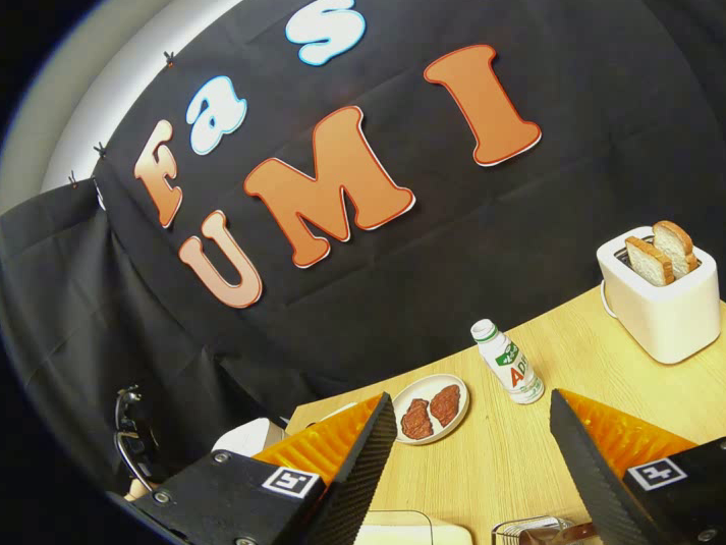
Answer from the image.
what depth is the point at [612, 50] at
In camera coordinates, the point at [612, 50] has a depth of 0.449 m.

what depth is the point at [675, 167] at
In camera coordinates, the point at [675, 167] has a depth of 0.513 m.

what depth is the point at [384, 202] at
In camera coordinates, the point at [384, 202] has a depth of 0.802 m.

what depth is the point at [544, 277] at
In camera coordinates, the point at [544, 277] has a depth of 0.759 m.

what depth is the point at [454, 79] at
In camera coordinates, the point at [454, 79] has a depth of 0.631 m.

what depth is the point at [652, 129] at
In camera coordinates, the point at [652, 129] has a depth of 0.500 m.

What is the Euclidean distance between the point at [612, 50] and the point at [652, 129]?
A straight line from the point at [612, 50] to the point at [652, 129] would be 0.258 m long.

